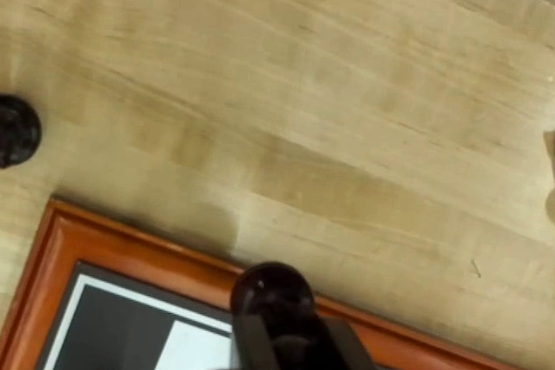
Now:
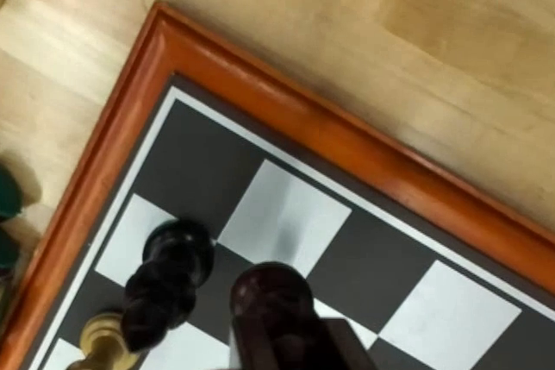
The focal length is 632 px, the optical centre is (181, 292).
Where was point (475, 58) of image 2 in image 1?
[326, 204]
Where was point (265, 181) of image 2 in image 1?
[178, 340]
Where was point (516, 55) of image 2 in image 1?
[356, 197]
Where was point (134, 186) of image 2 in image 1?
[57, 367]
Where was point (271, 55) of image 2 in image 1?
[158, 226]
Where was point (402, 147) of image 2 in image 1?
hidden
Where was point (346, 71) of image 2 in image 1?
[226, 229]
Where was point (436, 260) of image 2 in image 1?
out of view
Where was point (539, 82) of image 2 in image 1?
[377, 215]
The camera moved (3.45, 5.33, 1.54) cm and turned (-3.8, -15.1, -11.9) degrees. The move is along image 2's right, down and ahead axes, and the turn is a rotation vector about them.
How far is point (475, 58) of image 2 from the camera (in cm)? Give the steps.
Same point in image 1: (326, 204)
Lens distortion: small
With the camera's turn undone = (326, 204) rotated by (3.8, 15.1, 11.9) degrees = (541, 203)
Disparity in y = 203 - 58 = 145 px
Pixels from centre = 203 - 292 = -89 px
Depth = (focal length * move down - pixels from centre * move ahead) / disparity = (632 * 5.33 - (-89) * 1.54) / 145 = (3368.56 - (-137.06)) / 145 = 3505.62 / 145 = 24.2 cm
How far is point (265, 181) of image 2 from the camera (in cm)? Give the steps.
Same point in image 1: (178, 340)
Lens distortion: small
With the camera's turn undone = (178, 340) rotated by (3.8, 15.1, 11.9) degrees = (341, 315)
Disparity in y = 315 - 181 = 134 px
Pixels from centre = 315 - 292 = 23 px
Depth = (focal length * move down - pixels from centre * move ahead) / disparity = (632 * 5.33 - 23 * 1.54) / 134 = (3368.56 - 35.42) / 134 = 3333.14 / 134 = 24.9 cm
